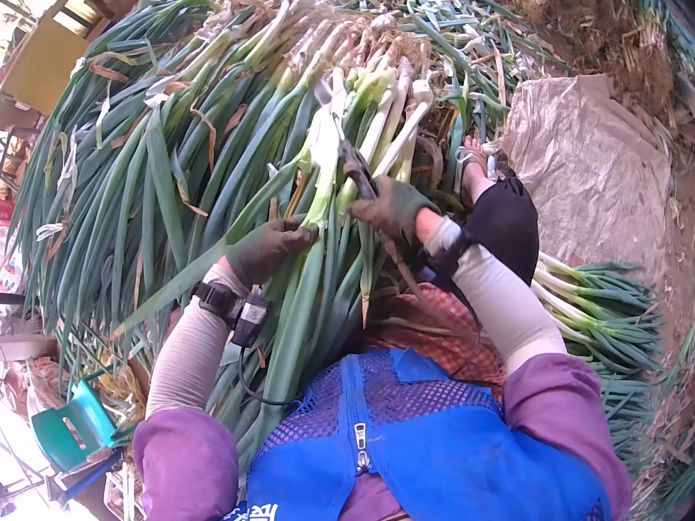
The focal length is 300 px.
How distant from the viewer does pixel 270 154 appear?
20.44 inches

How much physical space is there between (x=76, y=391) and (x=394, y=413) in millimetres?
1357

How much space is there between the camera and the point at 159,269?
1.526 ft

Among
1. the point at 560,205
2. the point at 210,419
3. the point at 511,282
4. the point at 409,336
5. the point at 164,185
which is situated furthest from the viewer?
the point at 560,205

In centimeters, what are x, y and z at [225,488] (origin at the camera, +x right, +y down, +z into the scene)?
(-9.8, 19.8, 18.2)

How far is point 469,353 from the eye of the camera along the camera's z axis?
43.7 cm

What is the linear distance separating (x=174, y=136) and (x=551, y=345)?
678 mm

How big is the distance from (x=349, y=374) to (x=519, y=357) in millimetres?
222

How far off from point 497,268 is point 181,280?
0.47 m

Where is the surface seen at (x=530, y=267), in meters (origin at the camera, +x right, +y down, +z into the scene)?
(0.322, 0.011, 0.445)

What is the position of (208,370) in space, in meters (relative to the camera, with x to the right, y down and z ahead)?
(-0.169, 0.137, 0.318)

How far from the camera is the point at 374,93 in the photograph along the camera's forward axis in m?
0.53

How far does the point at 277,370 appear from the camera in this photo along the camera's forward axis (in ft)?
1.08

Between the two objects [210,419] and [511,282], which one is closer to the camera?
[210,419]

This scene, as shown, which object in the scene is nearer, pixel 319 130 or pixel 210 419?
pixel 210 419

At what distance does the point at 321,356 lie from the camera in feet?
1.34

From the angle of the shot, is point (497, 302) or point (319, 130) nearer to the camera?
point (497, 302)

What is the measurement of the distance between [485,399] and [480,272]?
0.510 feet

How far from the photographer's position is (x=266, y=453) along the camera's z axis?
8.94 inches

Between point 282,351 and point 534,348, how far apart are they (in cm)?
31.1

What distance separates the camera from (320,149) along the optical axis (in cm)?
49.6

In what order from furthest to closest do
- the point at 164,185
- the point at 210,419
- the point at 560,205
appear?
the point at 560,205, the point at 164,185, the point at 210,419

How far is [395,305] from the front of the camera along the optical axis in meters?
0.54
